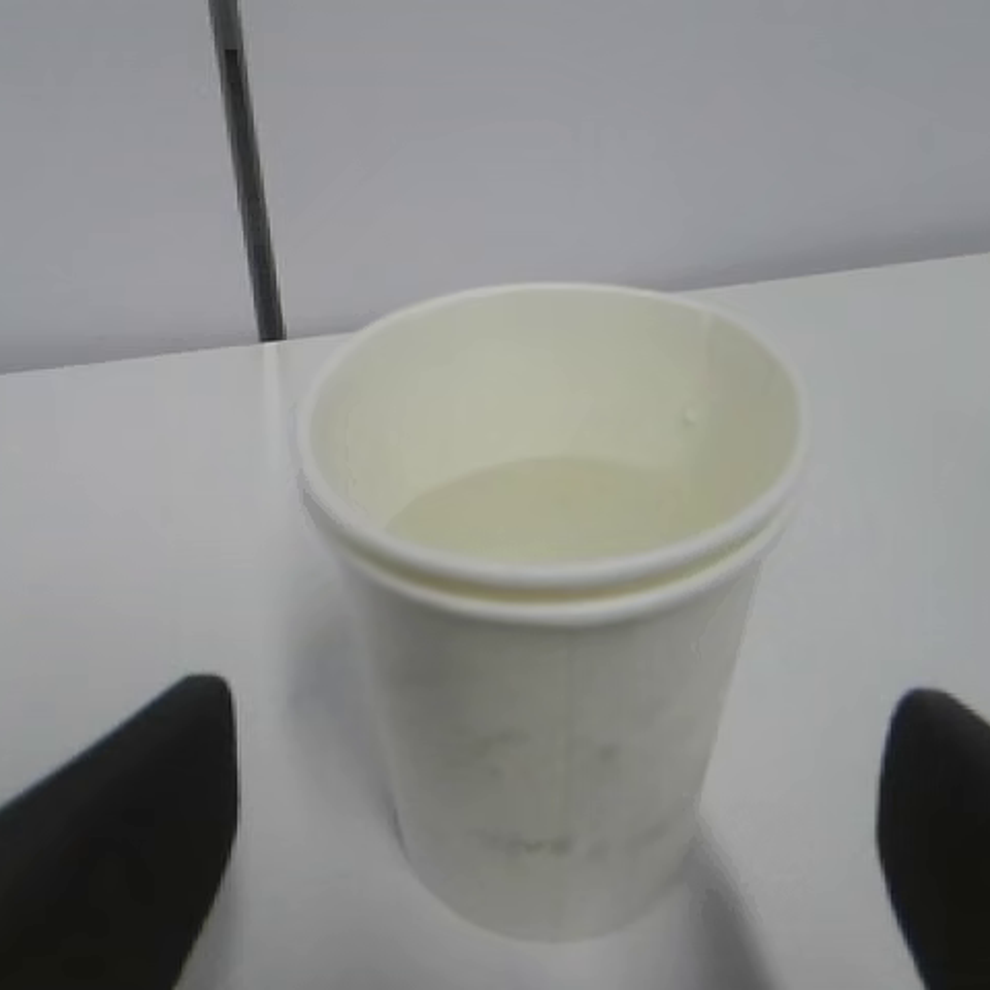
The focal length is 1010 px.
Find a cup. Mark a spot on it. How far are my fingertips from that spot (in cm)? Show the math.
Where the fingertips would meet: at (569, 728), depth ≈ 12.0 cm
Cup: at (553, 473), depth ≈ 18.5 cm
Forward = object depth − fingertip depth = 18.5 − 12.0 = 6.5 cm
Right of the fingertips ≈ -0.2 cm
Down from the fingertips ≈ -3.0 cm
Straight-line distance = √(forward² + right² + down²) = √(6.5² + (-0.2)² + (-3.0)²) = 7.2 cm
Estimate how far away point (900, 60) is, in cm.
35.9
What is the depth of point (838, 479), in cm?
27.4
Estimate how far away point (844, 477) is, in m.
0.28
